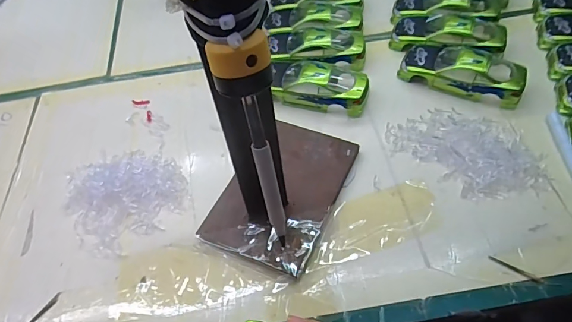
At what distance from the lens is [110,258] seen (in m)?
0.35

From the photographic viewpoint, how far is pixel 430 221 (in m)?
0.34

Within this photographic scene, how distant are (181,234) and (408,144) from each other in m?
0.24

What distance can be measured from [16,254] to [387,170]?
35.7 cm

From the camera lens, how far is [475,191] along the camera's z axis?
0.35m

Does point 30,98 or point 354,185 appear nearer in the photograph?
point 354,185

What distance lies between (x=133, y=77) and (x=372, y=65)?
29.9cm

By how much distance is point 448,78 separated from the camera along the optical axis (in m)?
0.42

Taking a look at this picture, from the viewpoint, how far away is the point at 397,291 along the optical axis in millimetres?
310

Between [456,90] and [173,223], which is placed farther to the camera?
[456,90]

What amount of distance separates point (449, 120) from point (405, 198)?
0.11m

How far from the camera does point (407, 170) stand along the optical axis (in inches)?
14.84

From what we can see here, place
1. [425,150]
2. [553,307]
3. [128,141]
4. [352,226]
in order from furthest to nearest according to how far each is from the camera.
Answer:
1. [553,307]
2. [128,141]
3. [425,150]
4. [352,226]

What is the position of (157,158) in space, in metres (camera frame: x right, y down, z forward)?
(-0.135, -0.003, 0.407)

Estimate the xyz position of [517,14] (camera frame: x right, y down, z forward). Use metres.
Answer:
(0.298, -0.189, 0.499)

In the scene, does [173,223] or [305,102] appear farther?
[305,102]

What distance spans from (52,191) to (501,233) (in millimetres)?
428

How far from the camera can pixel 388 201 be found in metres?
0.36

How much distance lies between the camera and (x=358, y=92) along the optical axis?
1.339 ft

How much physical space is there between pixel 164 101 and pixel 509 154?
37.1 centimetres

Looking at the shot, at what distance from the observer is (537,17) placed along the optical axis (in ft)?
1.59

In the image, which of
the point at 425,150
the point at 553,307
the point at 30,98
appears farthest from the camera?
the point at 553,307

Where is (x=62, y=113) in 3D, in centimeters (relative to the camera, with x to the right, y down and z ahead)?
(-26.8, -5.7, 46.3)
